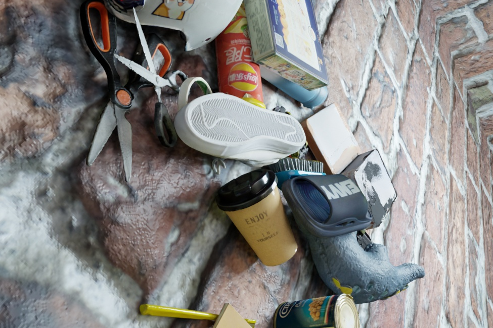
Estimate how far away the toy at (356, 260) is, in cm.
85.0
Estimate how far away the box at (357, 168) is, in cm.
99.3
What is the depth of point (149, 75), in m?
0.57
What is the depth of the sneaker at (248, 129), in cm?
67.1
